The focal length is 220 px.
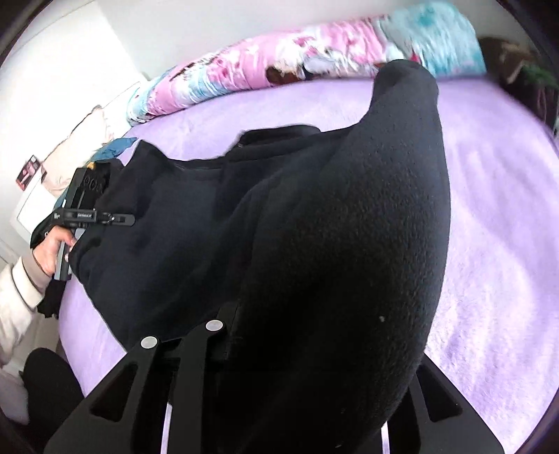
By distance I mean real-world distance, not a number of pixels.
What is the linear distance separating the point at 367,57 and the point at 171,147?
2.082ft

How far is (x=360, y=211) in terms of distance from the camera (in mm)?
61

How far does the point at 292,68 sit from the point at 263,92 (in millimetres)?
123

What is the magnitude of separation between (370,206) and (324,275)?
25 mm

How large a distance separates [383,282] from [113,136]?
1632 mm

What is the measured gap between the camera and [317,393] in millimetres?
47

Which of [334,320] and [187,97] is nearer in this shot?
[334,320]

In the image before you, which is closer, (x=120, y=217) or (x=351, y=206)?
(x=351, y=206)

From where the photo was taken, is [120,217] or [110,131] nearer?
[120,217]

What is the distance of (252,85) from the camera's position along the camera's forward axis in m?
0.647

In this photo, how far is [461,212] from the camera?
0.144 metres

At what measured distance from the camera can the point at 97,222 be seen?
274mm

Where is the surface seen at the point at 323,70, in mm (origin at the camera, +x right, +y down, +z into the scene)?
(141, -477, 487)

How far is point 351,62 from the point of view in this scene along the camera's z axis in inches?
16.89

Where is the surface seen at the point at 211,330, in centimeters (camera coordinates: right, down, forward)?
(-2.6, 3.9, 7.9)

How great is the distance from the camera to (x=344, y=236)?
61mm

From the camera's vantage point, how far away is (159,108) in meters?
0.923
